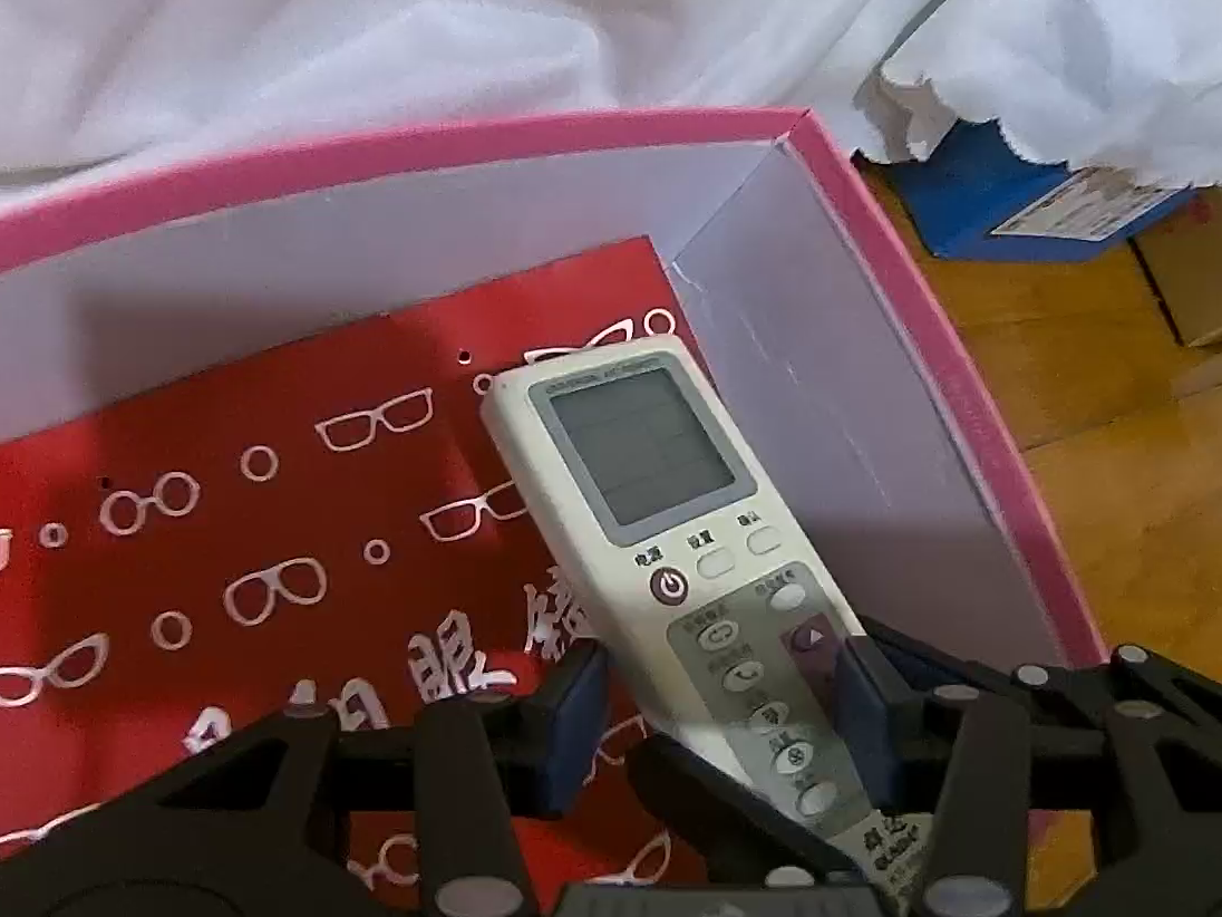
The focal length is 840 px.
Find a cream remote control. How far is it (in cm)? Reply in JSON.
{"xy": [721, 618], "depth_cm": 15.2}
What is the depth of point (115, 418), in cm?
17.8
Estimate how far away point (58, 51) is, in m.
0.159
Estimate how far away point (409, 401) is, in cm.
22.2
